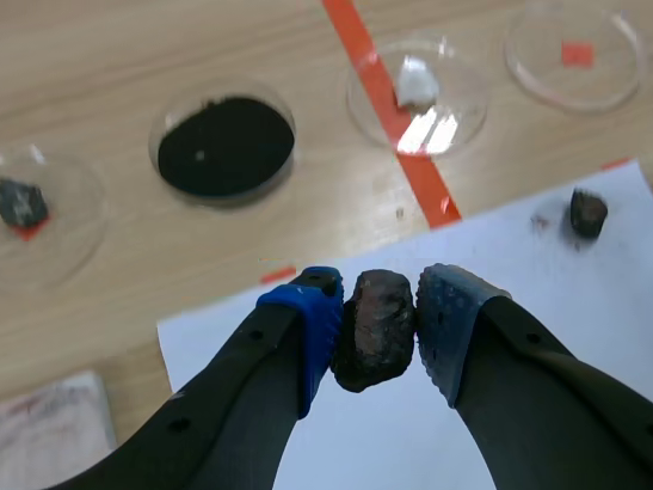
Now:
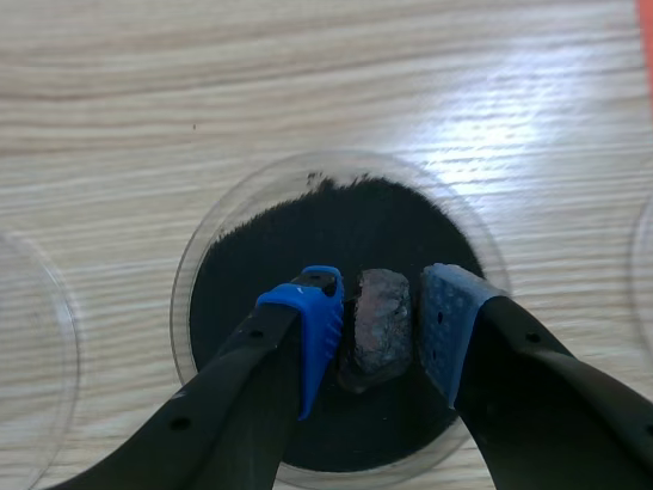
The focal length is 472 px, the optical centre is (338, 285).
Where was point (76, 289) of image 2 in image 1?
[99, 160]
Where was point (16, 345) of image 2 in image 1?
[73, 189]
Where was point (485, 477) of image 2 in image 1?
[305, 187]
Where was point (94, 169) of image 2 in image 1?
[98, 111]
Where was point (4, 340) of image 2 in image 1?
[66, 188]
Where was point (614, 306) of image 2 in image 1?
[347, 110]
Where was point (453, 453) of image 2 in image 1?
[288, 181]
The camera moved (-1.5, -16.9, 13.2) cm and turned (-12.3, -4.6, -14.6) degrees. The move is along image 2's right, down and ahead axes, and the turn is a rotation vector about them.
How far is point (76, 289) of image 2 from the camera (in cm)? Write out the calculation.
Match in image 1: (99, 160)
Lens distortion: small
Without the rotation = (99, 160) rotated by (12.3, 4.6, 14.6) degrees = (178, -6)
Parallax in y = -6 - 289 = -295 px
Pixels from centre = -6 - 285 = -291 px
Depth = (focal length * move down - pixels from centre * move ahead) / parallax = (472 * (-16.9) - (-291) * 13.2) / (-295) = (-7976.8 - (-3841.2)) / (-295) = -4135.6 / (-295) = 14.0 cm
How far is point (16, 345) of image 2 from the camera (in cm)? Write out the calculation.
Match in image 1: (73, 189)
Lens distortion: small
Without the rotation = (73, 189) rotated by (12.3, 4.6, 14.6) degrees = (147, 20)
Parallax in y = 20 - 345 = -325 px
Pixels from centre = 20 - 285 = -265 px
Depth = (focal length * move down - pixels from centre * move ahead) / parallax = (472 * (-16.9) - (-265) * 13.2) / (-325) = (-7976.8 - (-3498)) / (-325) = -4478.8 / (-325) = 13.8 cm
